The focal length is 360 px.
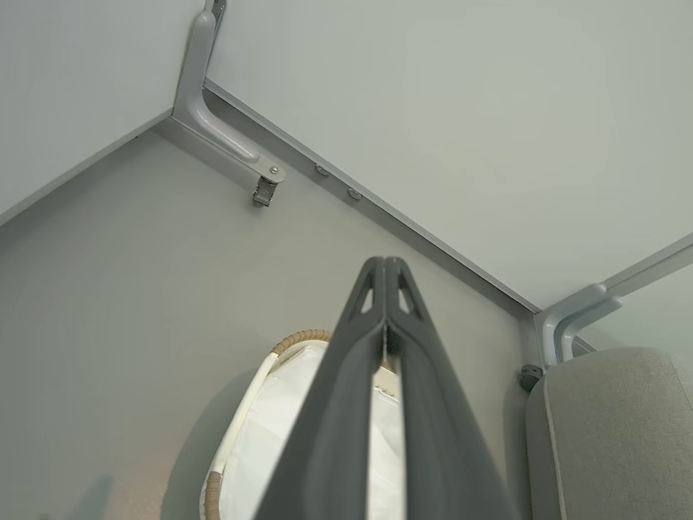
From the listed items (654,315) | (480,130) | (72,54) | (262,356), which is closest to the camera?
(72,54)

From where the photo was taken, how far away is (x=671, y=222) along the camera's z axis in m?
0.622

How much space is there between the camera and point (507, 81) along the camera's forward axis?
1.772ft

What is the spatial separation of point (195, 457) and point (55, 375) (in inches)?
7.10

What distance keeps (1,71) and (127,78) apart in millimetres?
171

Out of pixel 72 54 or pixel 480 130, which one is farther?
pixel 480 130

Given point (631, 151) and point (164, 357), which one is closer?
point (164, 357)

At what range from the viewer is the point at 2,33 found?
26.0 cm

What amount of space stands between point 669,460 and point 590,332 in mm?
511

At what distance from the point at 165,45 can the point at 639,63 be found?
67.9 centimetres

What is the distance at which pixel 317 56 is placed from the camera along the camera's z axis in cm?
59.4

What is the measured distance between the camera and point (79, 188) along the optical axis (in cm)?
53.1

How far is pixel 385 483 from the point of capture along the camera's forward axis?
0.460 m

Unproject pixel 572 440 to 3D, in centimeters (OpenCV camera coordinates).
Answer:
(37.1, 29.8, 54.7)

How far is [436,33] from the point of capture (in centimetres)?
52.2

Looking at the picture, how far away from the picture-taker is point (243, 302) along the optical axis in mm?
565

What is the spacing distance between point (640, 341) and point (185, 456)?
3.466 feet

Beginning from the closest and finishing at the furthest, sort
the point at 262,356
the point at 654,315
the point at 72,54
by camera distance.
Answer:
the point at 72,54
the point at 262,356
the point at 654,315

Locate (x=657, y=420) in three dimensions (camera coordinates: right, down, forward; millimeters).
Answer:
(449, 234, 464)

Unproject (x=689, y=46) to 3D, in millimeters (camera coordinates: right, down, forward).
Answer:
(497, -310, 438)

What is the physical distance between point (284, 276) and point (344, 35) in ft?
1.363

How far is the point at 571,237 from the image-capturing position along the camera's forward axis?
704 millimetres

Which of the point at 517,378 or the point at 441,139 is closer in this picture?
the point at 441,139
